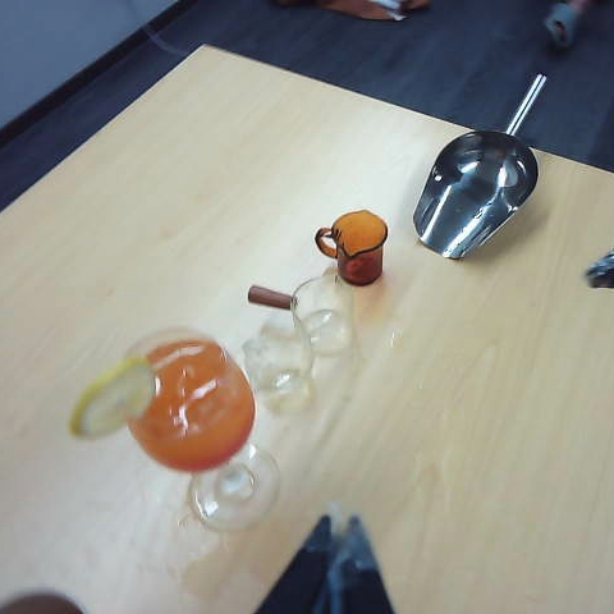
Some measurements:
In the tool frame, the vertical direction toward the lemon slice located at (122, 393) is down.
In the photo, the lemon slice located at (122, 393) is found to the left of the gripper.
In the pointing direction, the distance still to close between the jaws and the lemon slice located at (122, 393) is 198 millimetres.
